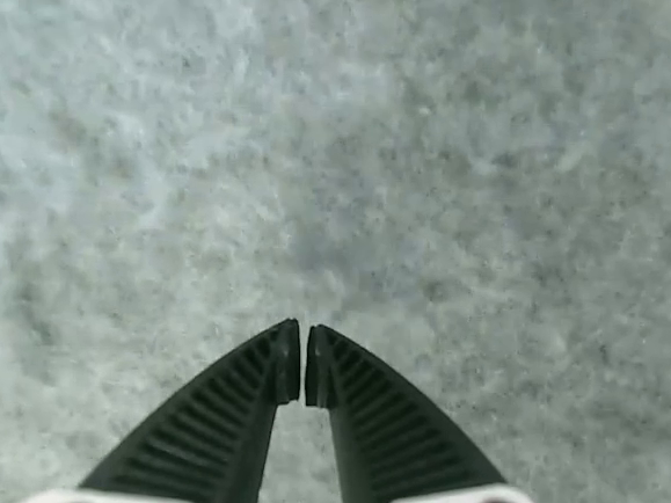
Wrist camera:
Find the depth of the spot at pixel (631, 398). (in cm)
Answer: Estimated at 14.2 centimeters.
Find the depth of the spot at pixel (401, 218). (in cm)
Answer: Estimated at 13.2 centimeters.
Find the depth of the spot at pixel (214, 275). (in cm)
Answer: Estimated at 13.6 centimeters.
Find the depth of the spot at pixel (165, 262). (in cm)
Answer: Estimated at 13.6 centimeters.
Find the depth of the spot at pixel (101, 316). (in cm)
Answer: Estimated at 13.9 centimeters.
Find the depth of the spot at pixel (82, 14). (in cm)
Answer: Estimated at 12.3 centimeters.
